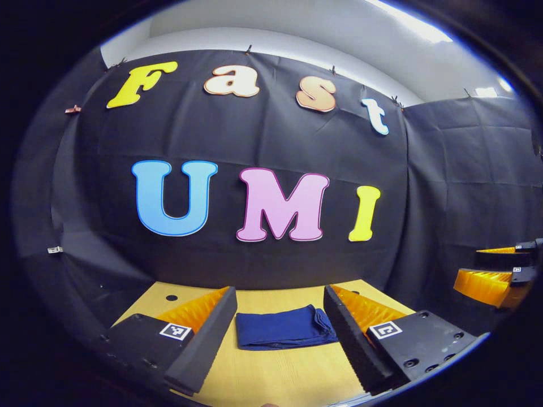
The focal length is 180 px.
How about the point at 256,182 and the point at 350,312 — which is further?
the point at 256,182

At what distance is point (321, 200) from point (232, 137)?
1.366ft

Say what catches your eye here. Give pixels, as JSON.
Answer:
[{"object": "dark blue jeans", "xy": [284, 328]}, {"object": "wooden table", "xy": [287, 372]}]

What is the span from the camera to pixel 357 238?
73.6 cm

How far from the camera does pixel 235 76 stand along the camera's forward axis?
545mm

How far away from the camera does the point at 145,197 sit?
0.53m

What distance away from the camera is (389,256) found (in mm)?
776

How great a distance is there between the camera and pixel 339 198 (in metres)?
0.68

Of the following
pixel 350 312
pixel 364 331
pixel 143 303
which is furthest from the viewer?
pixel 143 303

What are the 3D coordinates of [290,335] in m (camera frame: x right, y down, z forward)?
(0.053, 0.474, 0.426)

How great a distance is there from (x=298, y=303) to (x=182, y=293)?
1.607 ft

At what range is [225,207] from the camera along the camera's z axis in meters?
0.60

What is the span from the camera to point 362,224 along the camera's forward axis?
2.400 ft

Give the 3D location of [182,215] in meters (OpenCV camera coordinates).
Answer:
(-0.304, 0.044, 0.564)

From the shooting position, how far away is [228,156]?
579mm

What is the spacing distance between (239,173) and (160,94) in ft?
1.65

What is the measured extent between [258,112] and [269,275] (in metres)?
0.71
